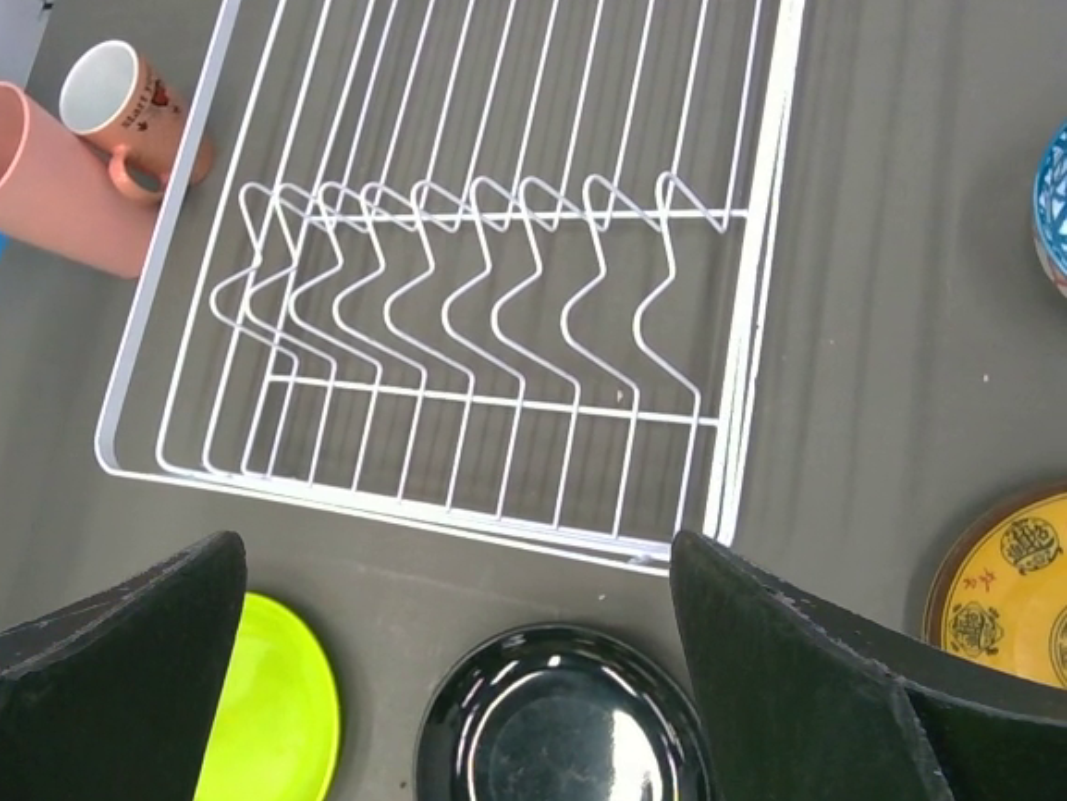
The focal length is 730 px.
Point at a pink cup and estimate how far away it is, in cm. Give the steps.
Pixel: (54, 200)
Edges: (24, 242), (68, 129)
Size in the image = √((68 − 24)² + (242 − 129)²) = 121 px
Real size ≈ 7.7 cm
Distance = focal length × real size ÷ size in the image = 730 × 7.7 ÷ 121 = 46.5 cm
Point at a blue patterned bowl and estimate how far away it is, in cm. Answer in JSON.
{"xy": [1056, 221], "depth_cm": 28.4}
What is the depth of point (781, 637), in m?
0.10
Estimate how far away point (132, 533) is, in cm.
48.8
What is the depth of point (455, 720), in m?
0.37
